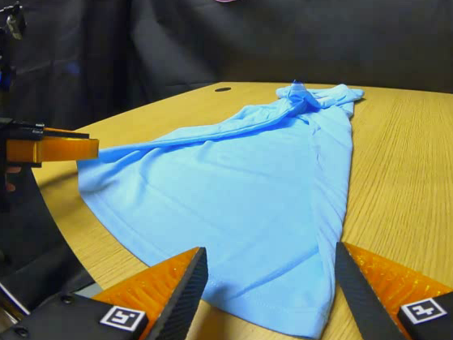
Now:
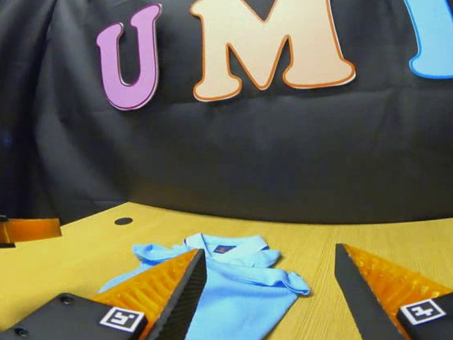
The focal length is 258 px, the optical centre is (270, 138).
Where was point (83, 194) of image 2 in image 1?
[176, 79]
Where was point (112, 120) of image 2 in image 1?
[212, 12]
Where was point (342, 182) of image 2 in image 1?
[407, 53]
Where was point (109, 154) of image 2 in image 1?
[210, 40]
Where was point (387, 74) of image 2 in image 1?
out of view
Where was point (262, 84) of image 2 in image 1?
out of view
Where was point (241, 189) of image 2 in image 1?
[329, 57]
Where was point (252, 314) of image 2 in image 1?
[349, 115]
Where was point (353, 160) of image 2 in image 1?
[416, 37]
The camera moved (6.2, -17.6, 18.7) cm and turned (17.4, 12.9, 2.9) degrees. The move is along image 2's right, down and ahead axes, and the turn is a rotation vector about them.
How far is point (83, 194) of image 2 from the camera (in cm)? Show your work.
Same point in image 1: (176, 79)
Lens distortion: too large to triangulate
Estimated depth ≈ 71.0 cm
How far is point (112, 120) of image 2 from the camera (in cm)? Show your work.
Same point in image 1: (212, 12)
Lens distortion: too large to triangulate
Estimated depth ≈ 64.4 cm
